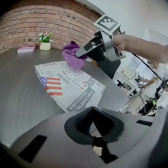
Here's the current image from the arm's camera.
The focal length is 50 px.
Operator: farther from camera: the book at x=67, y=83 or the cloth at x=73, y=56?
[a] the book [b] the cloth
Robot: b
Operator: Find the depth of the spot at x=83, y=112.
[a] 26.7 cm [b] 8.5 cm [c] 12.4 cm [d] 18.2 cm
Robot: b
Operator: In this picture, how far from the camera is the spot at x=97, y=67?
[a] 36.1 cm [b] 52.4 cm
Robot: b
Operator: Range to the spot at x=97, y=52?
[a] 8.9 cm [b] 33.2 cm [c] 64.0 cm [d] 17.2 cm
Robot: d
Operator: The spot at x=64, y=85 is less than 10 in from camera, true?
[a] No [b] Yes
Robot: b
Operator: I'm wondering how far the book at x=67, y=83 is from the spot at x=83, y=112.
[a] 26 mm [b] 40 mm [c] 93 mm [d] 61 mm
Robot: c
